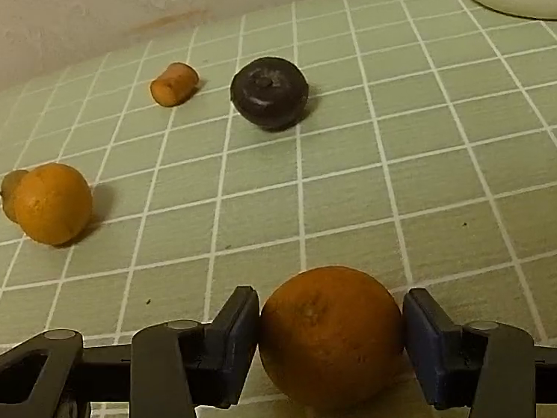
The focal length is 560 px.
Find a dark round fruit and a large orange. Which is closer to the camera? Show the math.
Dark round fruit: at (268, 90), depth ≈ 27.5 cm
Large orange: at (330, 333), depth ≈ 12.4 cm
Compare the depths: 12.4 < 27.5
Closer: large orange
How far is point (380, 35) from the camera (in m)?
0.342
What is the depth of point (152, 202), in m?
0.262
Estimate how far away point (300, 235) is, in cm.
22.3
